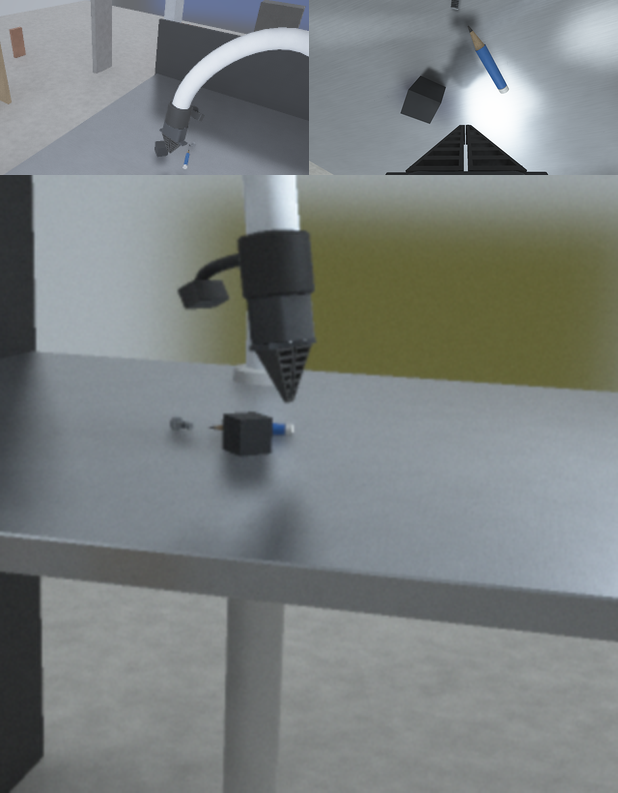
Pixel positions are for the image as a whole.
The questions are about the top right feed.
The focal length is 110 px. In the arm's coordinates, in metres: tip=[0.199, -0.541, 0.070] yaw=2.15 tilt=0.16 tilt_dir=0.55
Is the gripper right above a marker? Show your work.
Marker: pixel (489, 63)
Where the gripper would land: (465, 101)
Offset right in the image ≈ 0.028 m
Offset up in the image ≈ 0.063 m
Image right, in the arm's axes = (cos(yaw), sin(yaw)) = (cos(2.15), sin(2.15)) = (-0.547, 0.837)
Image up, in the arm's axes = (-sin(yaw), cos(yaw)) = (-0.837, -0.547)
Move = offset right × image right + offset up × image up = 0.028 × (-0.547, 0.837) + 0.063 × (-0.837, -0.547) = (-0.068, -0.011) m
Goal = tip + move = (0.199, -0.541) + (-0.068, -0.011) = (0.131, -0.552) m
Length of the move = √((-0.068)² + (-0.011)²) = 0.069 m
Lined up (within 0.02 m)? 0.069 ≥ 0.02, so no
